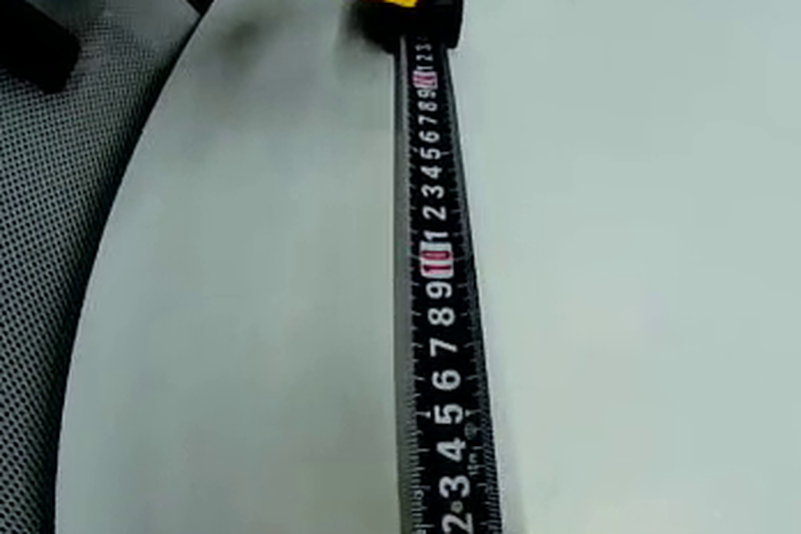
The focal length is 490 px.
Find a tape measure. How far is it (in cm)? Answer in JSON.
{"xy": [447, 452], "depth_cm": 12.2}
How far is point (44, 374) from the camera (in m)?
0.170
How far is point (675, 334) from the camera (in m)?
0.153
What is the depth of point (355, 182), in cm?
18.7
